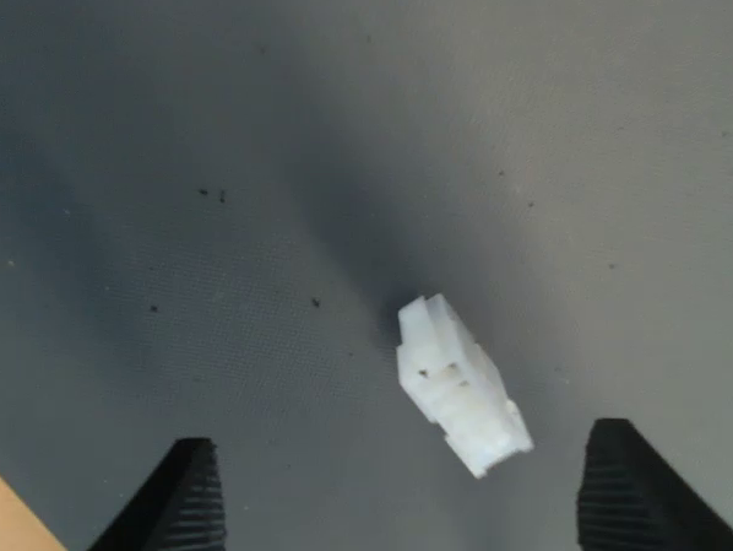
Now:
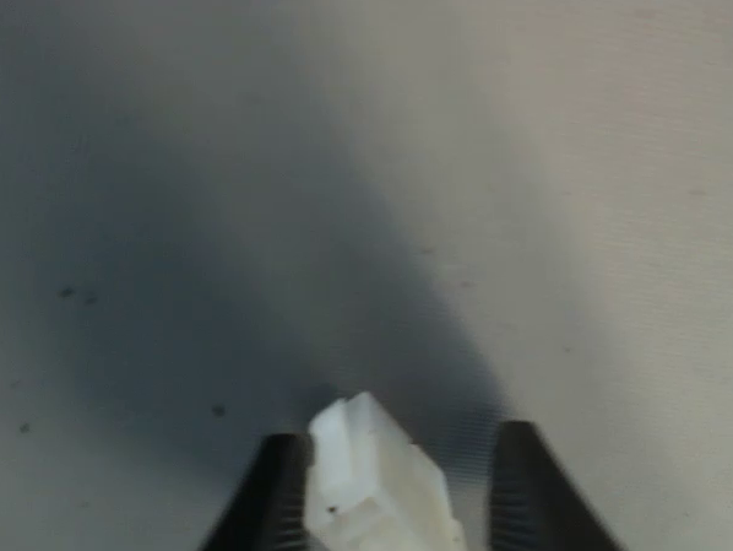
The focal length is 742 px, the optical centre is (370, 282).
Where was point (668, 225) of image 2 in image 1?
[692, 162]
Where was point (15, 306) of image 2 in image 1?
[164, 203]
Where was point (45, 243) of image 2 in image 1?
[194, 151]
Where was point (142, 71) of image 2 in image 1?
[287, 13]
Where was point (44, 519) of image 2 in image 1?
[164, 390]
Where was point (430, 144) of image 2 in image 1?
[507, 84]
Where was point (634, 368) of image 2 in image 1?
[656, 284]
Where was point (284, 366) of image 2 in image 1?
[372, 267]
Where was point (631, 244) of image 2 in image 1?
[661, 177]
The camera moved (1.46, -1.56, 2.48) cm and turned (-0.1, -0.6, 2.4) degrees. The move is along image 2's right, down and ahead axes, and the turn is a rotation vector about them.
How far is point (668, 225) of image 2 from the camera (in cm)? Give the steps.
In image 1: (692, 162)
Lens distortion: small
Corrected for the turn = (692, 162) rotated by (0.1, 0.6, -2.4) degrees = (696, 147)
Disparity in y = 147 - 225 = -78 px
Pixels from centre = 147 - 282 = -135 px
Depth = (focal length * move down - pixels from centre * move ahead) / disparity = (742 * (-1.56) - (-135) * 2.48) / (-78) = (-1157.52 - (-334.8)) / (-78) = -822.72 / (-78) = 10.5 cm
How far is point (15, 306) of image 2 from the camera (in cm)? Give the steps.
In image 1: (164, 203)
Lens distortion: small
Corrected for the turn = (164, 203) rotated by (0.1, 0.6, -2.4) degrees = (169, 210)
Disparity in x = 169 - 15 = 154 px
Pixels from centre = 169 - 370 = -201 px
Depth = (focal length * move right - pixels from centre * move ahead) / disparity = (742 * 1.46 - (-201) * 2.48) / 154 = (1083.32 - (-498.48)) / 154 = 1581.8 / 154 = 10.3 cm
